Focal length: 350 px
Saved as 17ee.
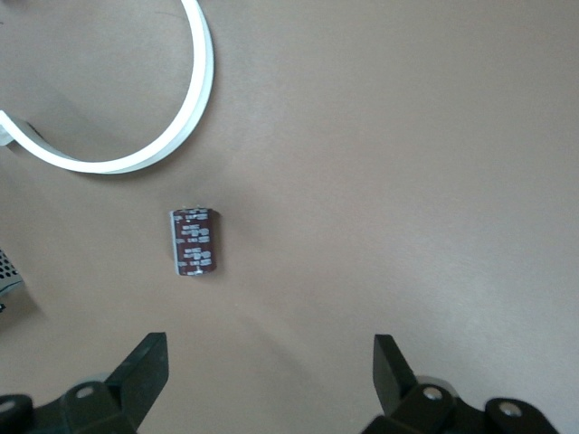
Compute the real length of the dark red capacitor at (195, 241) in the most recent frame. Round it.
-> 2 inches
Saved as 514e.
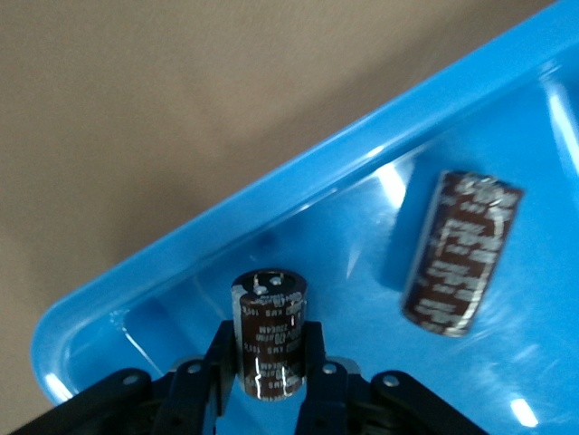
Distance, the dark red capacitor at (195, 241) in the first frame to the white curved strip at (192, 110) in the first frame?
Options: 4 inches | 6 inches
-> 4 inches
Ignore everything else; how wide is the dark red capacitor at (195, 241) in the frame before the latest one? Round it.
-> 1 inch
